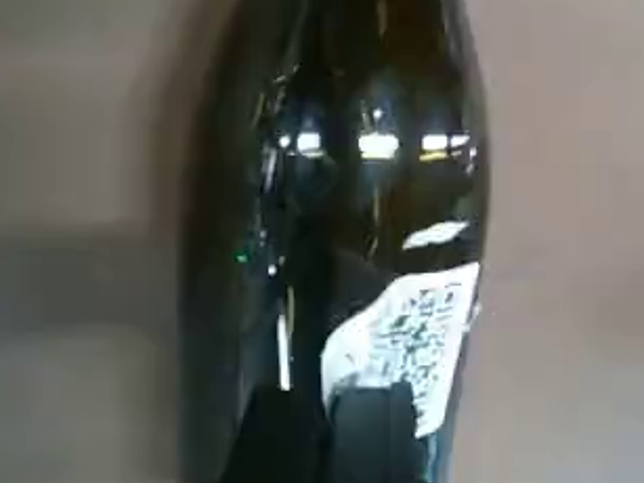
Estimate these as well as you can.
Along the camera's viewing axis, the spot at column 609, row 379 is 39.0 centimeters out.
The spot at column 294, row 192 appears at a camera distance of 18.9 centimeters.
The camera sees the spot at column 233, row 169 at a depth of 19.8 centimeters.
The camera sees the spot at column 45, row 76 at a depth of 22.6 centimeters.
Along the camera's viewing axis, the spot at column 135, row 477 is 29.9 centimeters out.
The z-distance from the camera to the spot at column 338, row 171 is 18.5 centimeters.
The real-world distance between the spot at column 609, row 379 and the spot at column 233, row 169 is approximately 26.4 centimeters.
